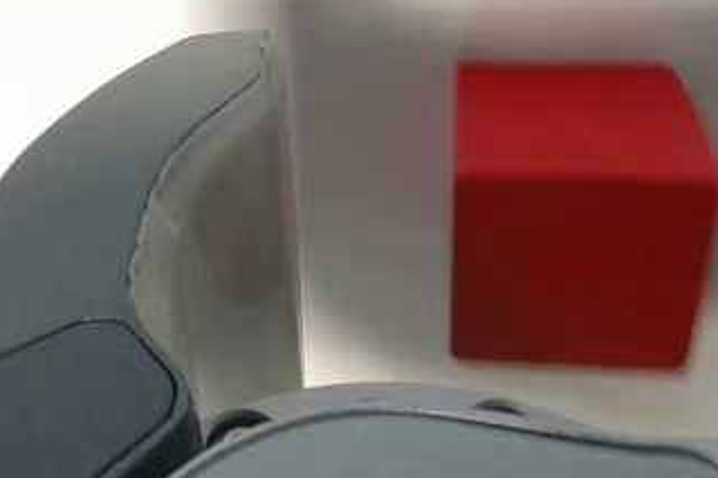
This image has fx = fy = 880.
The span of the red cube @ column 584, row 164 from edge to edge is 0.04 m.
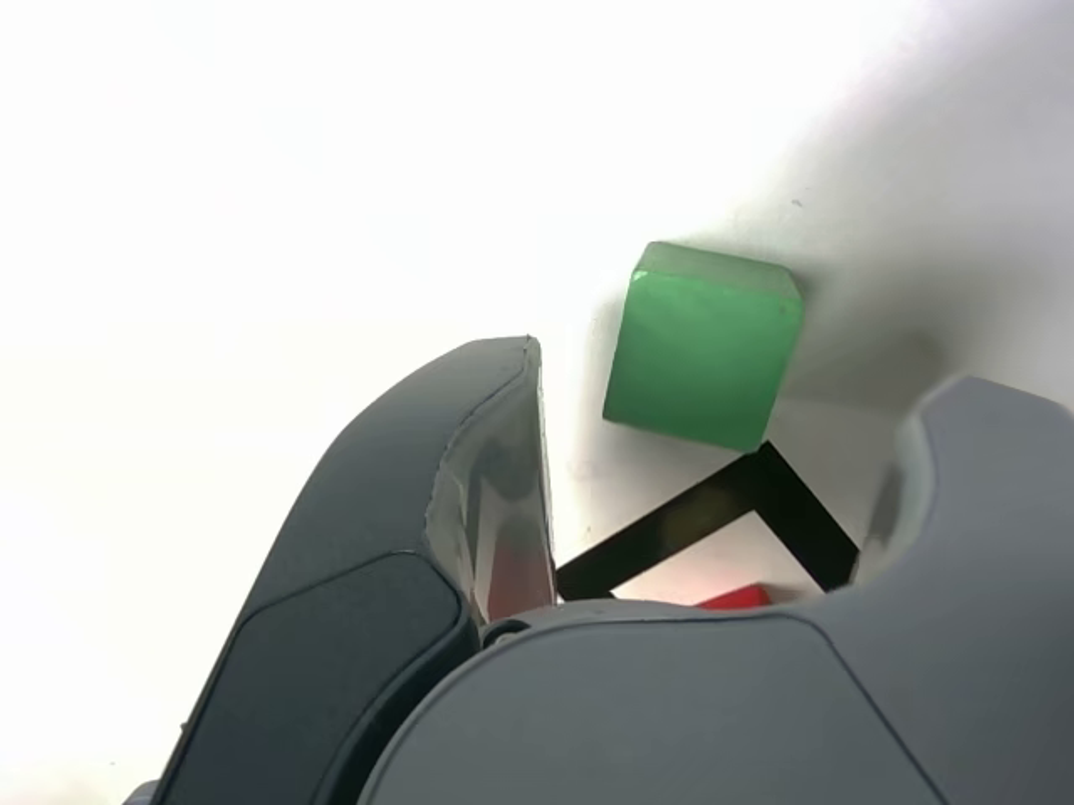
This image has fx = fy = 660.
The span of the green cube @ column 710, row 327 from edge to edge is 0.04 m.
